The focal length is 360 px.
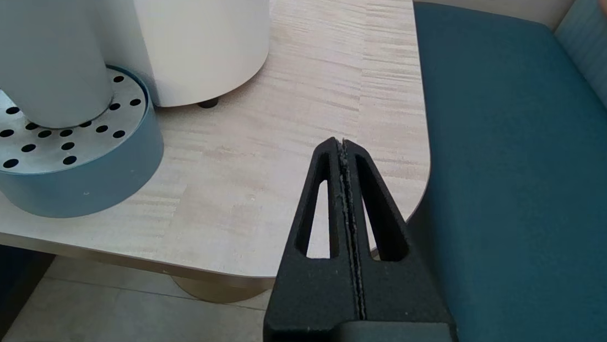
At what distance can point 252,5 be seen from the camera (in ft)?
0.98

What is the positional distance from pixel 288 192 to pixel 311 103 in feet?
0.36

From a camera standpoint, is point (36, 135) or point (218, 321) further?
point (218, 321)

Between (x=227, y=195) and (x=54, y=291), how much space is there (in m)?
0.99

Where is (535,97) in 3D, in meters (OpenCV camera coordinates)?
(0.499, -0.157, 0.751)

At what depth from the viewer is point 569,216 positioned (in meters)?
0.56

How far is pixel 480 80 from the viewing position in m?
0.78

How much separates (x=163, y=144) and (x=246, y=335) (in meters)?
0.76

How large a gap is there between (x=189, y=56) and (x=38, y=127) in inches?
4.62

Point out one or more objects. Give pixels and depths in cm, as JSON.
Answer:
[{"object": "cup", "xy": [35, 49], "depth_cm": 20.4}]

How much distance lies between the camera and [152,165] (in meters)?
0.28

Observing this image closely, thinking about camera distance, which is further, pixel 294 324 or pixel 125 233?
pixel 125 233

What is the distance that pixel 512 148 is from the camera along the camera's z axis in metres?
0.65

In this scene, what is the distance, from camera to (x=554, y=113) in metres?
0.72

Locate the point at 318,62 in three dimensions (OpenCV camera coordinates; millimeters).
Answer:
(16, -120, 392)

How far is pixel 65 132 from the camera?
0.24 meters

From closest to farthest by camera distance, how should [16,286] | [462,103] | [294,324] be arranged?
[294,324]
[462,103]
[16,286]

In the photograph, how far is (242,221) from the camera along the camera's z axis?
26.0 centimetres
